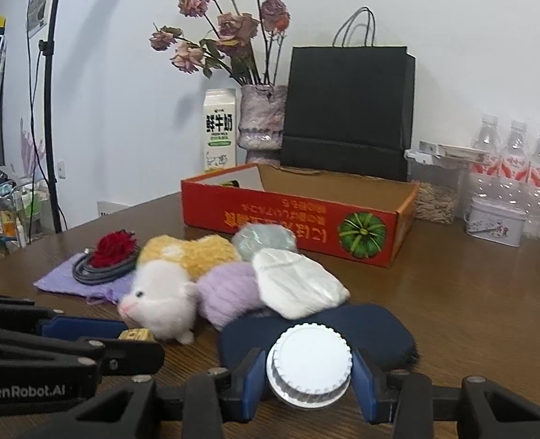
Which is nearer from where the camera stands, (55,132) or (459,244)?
(459,244)

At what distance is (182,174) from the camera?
1.073 metres

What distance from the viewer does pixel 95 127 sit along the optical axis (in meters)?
1.284

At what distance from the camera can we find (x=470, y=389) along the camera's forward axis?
70 mm

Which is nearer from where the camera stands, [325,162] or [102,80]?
[325,162]

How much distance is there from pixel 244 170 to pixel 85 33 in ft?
3.918

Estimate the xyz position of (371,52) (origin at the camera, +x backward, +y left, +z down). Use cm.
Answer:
(-58.4, -17.9, -32.0)

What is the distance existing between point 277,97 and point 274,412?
2.124 ft

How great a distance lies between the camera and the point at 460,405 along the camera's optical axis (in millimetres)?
73

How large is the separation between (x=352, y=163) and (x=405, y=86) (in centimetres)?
18.3

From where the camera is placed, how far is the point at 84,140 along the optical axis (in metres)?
1.354

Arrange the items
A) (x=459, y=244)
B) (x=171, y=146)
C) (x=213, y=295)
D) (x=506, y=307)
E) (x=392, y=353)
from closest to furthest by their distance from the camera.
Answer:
(x=392, y=353), (x=213, y=295), (x=506, y=307), (x=459, y=244), (x=171, y=146)

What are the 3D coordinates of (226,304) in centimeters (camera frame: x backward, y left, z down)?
(-26.0, 3.4, 6.4)

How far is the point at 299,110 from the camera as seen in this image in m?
0.698

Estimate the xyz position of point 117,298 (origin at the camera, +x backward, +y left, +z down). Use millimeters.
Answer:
(-317, 154, 72)

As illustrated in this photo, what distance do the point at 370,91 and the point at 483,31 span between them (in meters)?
0.293

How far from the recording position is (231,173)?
2.077 feet

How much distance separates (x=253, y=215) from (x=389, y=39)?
20.16 inches

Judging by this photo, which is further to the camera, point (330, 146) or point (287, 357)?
point (330, 146)

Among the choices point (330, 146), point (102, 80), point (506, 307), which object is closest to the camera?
point (506, 307)

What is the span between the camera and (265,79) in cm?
71.0

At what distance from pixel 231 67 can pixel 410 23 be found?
405 millimetres

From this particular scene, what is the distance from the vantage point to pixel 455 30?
574 millimetres
